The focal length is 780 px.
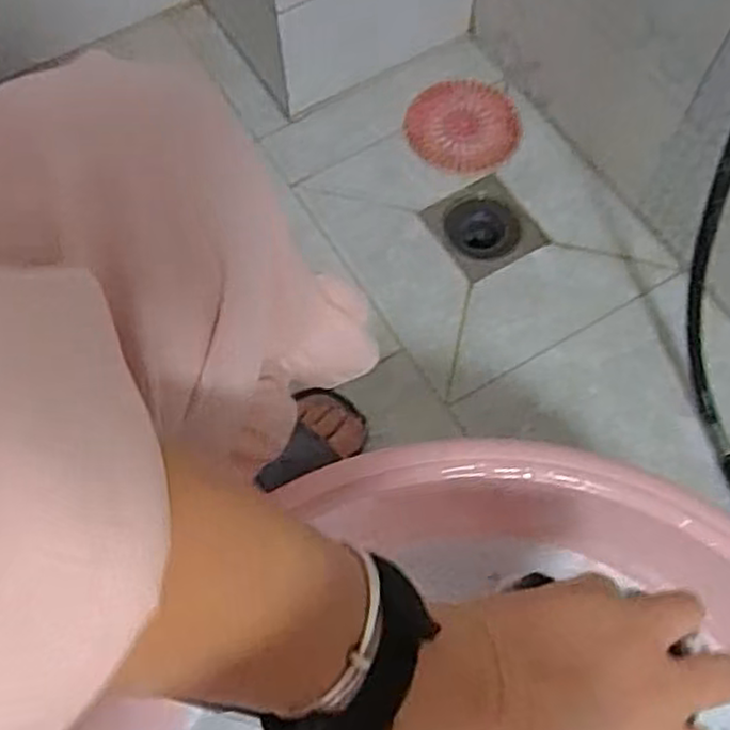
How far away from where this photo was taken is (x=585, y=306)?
2.593 feet

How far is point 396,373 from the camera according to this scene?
763 mm

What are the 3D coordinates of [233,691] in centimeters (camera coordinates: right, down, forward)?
(-4.3, 10.5, 24.9)

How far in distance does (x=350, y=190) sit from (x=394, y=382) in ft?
0.776

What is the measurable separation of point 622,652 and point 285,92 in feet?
2.343

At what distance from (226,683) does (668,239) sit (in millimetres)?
701

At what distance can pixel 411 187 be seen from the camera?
0.867 m

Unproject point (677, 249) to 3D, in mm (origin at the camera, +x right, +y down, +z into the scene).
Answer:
(317, -118, 800)

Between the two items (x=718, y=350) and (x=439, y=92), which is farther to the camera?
(x=439, y=92)

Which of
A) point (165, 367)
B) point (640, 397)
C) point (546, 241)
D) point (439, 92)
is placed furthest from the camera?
point (439, 92)

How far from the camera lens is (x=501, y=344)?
781 millimetres

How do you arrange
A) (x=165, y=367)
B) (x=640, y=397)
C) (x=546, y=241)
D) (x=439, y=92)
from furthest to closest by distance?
(x=439, y=92) > (x=546, y=241) > (x=640, y=397) > (x=165, y=367)

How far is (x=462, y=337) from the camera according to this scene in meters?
0.785

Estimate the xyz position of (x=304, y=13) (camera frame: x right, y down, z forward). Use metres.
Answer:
(-0.062, -0.358, 0.792)

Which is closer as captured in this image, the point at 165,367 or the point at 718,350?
the point at 165,367

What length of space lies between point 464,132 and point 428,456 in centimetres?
55.7

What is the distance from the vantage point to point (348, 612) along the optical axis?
26.4cm

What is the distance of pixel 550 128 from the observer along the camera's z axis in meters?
0.873

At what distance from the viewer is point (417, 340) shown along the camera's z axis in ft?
2.543

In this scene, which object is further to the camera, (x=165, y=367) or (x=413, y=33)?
(x=413, y=33)

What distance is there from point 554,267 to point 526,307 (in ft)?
0.191

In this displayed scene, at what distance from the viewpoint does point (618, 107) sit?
796 millimetres

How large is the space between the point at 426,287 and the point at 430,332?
0.054 metres
